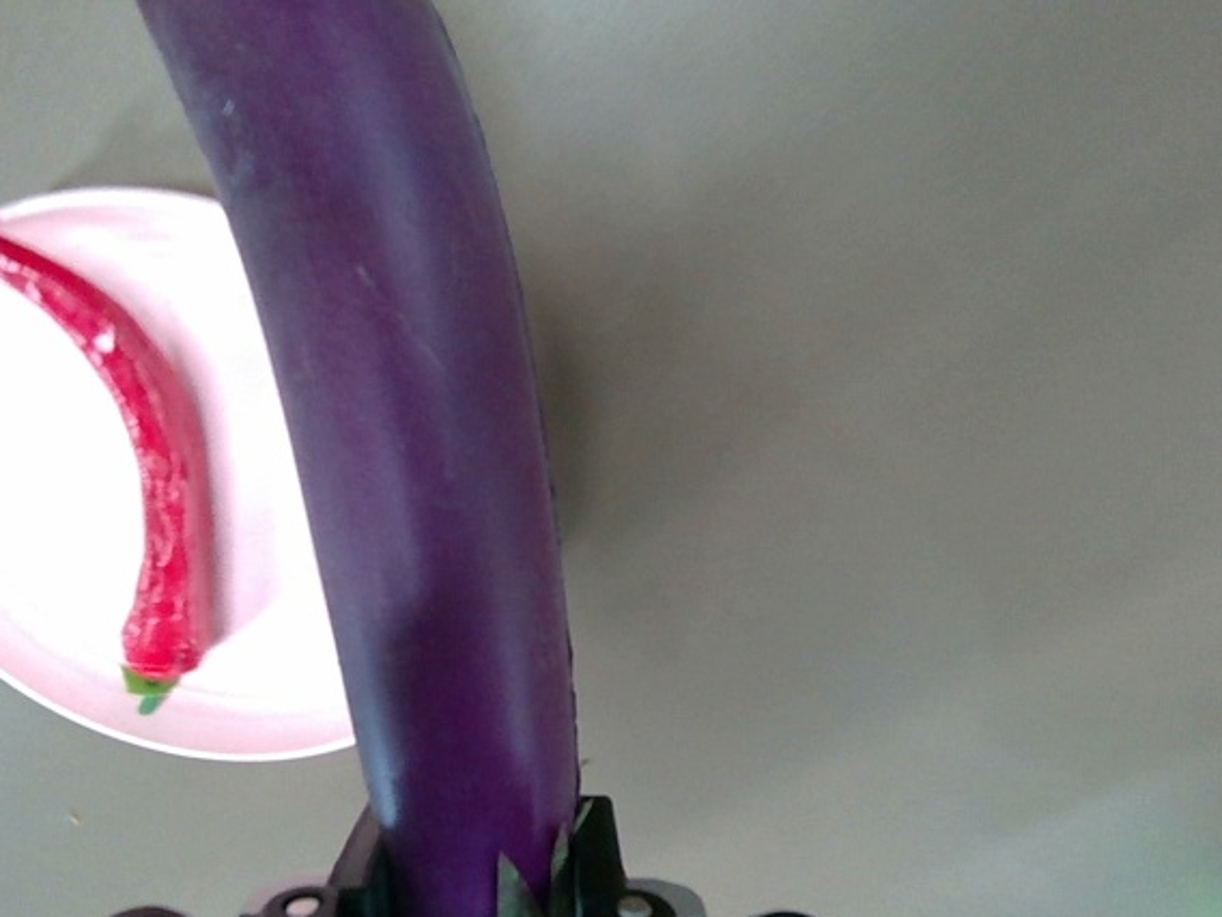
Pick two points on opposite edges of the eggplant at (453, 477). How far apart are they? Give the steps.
Real size ≈ 3.5 cm
Opposite edges: (309, 516), (544, 453)
Apparent size = √((544 − 309)² + (516 − 453)²) = 243 px
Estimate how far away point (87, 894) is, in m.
0.387
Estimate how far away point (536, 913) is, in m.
0.128
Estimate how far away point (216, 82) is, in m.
0.102
